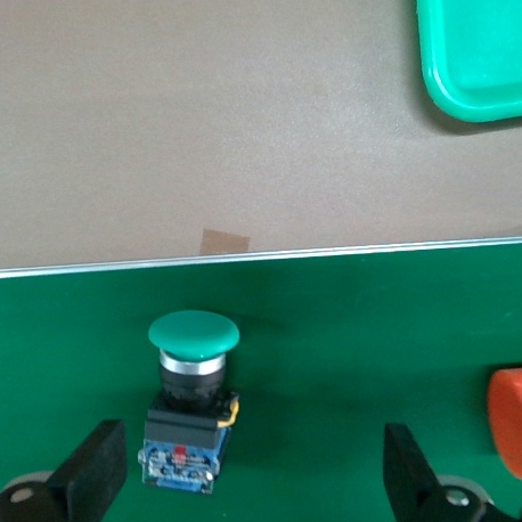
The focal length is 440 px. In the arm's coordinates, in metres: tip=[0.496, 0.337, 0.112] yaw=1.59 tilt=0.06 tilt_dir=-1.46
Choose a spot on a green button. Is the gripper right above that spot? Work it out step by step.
Green button: at (195, 335)
Spot straight below the gripper: (269, 387)
Error right in the picture: about -0.030 m
Error up in the picture: about 0.031 m
Picture right, in the arm's axes = (cos(yaw), sin(yaw)) = (cos(1.59), sin(1.59)) = (-0.019, 1.000)
Picture up, in the arm's axes = (-sin(yaw), cos(yaw)) = (-1.000, -0.019)
Move = error right * picture right + error up * picture up = -0.030 * (-0.019, 1.000) + 0.031 * (-1.000, -0.019) = (-0.030, -0.031) m
Target = tip + move = (0.496, 0.337) + (-0.030, -0.031) = (0.466, 0.306) m
Length of the move = sqrt((-0.030)^2 + (-0.031)^2) = 0.043 m
Lined up (within 0.02 m)? 0.043 >= 0.02, so no
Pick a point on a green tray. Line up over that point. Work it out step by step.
Green tray: at (502, 58)
Spot straight below the gripper: (269, 387)
Error right in the picture: about 0.130 m
Error up in the picture: about 0.170 m
Picture right, in the arm's axes = (cos(yaw), sin(yaw)) = (cos(1.59), sin(1.59)) = (-0.019, 1.000)
Picture up, in the arm's axes = (-sin(yaw), cos(yaw)) = (-1.000, -0.019)
Move = error right * picture right + error up * picture up = 0.130 * (-0.019, 1.000) + 0.170 * (-1.000, -0.019) = (-0.172, 0.127) m
Target = tip + move = (0.496, 0.337) + (-0.172, 0.127) = (0.324, 0.464) m
Length of the move = sqrt((-0.172)^2 + 0.127^2) = 0.214 m
Lined up to begin with (within 0.02 m)? 0.214 >= 0.02, so no
